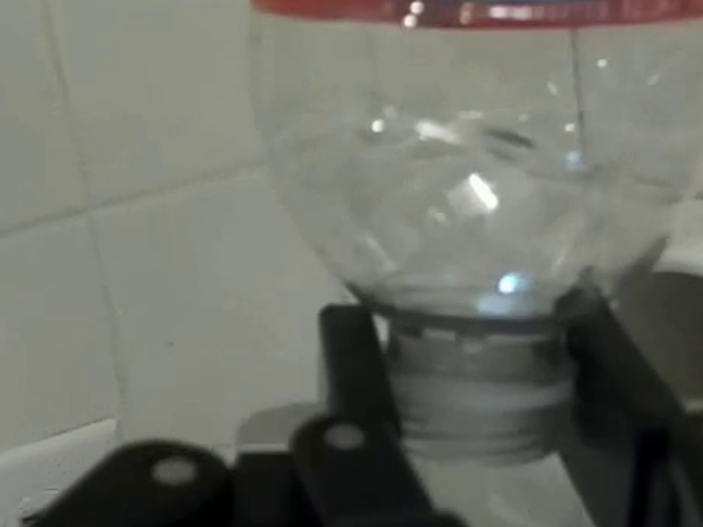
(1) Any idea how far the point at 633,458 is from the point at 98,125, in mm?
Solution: 309 millimeters.
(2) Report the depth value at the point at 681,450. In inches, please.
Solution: 5.1 inches.
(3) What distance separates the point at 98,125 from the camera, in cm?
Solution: 41.5 centimeters.
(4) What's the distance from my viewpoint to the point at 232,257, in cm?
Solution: 45.4 centimeters.
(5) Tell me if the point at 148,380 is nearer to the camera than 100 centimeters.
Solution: Yes.
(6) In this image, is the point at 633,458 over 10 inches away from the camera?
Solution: No.
